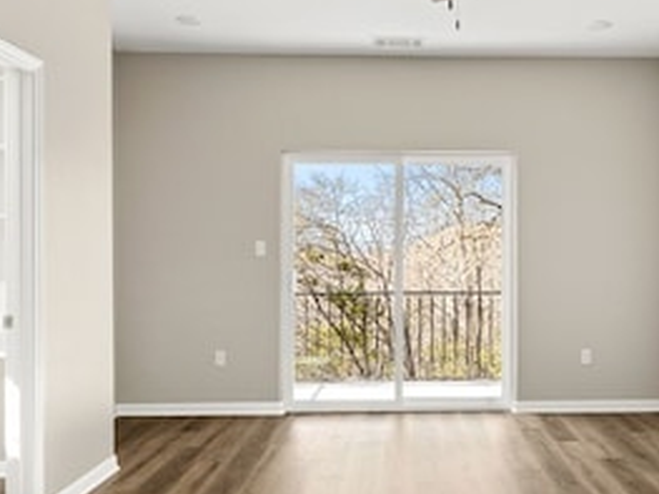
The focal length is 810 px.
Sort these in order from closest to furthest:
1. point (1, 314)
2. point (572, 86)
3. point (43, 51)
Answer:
1. point (43, 51)
2. point (1, 314)
3. point (572, 86)

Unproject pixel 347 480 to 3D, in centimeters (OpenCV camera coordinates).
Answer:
(11, 128, 445)

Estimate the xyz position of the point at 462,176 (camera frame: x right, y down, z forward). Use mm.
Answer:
(1075, -558, 6352)

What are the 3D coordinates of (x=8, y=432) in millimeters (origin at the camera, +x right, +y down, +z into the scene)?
(-1435, 844, 3852)

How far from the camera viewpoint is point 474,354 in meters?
6.38

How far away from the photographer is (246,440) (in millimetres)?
5503

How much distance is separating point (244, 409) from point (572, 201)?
9.94 ft

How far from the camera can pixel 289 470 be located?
4695mm

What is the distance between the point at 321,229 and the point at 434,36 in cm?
173

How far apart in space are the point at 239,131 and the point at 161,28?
1.02 meters

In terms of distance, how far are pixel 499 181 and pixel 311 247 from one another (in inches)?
62.2

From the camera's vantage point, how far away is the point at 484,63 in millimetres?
6273

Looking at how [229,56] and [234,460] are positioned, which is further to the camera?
[229,56]

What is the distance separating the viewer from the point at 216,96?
21.0 feet

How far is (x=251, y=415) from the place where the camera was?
628 centimetres

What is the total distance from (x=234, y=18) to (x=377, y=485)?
10.1ft

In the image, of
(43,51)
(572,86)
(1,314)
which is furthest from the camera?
(572,86)

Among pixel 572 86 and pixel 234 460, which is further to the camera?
pixel 572 86

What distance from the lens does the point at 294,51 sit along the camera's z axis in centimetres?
622

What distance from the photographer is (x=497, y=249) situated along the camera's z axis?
6335 mm

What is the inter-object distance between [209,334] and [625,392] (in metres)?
3.30

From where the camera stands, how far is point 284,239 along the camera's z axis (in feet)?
20.8
